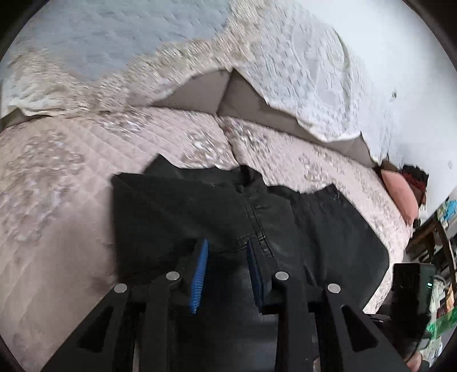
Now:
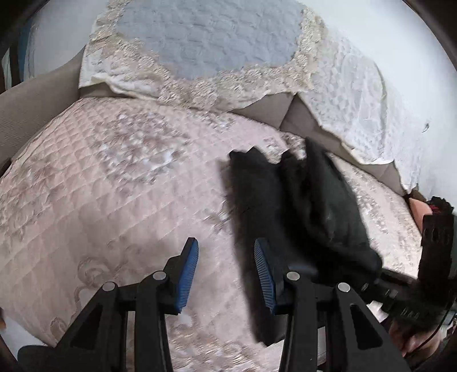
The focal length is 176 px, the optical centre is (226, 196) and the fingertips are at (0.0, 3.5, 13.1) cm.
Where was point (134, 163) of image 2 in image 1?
[25, 216]
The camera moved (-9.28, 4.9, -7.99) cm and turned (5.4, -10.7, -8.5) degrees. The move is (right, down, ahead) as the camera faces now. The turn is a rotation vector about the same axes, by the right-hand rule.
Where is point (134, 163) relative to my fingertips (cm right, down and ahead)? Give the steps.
Match in image 1: (25, 216)
Lens distortion: too large to triangulate
Depth by eye ≈ 22.5 cm
Right of the camera ≈ -13.1 cm
Down from the camera ≈ -4.7 cm
Offset = (right, down, depth) − fingertips = (-13.1, -4.7, 22.5) − (0.0, 3.5, 13.1) = (-13.1, -8.2, 9.4) cm
Would closing now pinch that exact spot? no
